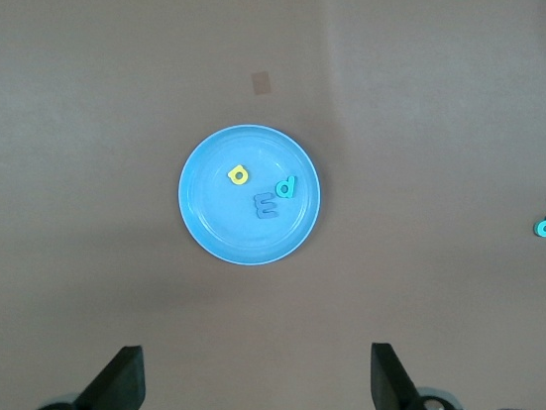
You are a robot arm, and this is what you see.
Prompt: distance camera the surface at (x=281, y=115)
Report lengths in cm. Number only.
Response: 54.3

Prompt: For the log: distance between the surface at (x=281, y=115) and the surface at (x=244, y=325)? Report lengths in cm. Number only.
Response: 31.9

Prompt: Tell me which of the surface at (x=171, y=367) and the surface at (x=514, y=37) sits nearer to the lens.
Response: surface at (x=514, y=37)

